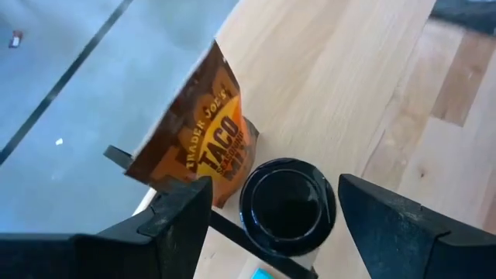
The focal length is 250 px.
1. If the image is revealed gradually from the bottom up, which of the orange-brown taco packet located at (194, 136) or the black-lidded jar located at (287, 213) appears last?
The orange-brown taco packet
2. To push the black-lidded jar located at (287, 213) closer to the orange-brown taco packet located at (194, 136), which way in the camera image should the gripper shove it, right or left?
Left
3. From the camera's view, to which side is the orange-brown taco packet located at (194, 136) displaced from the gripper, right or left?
Left
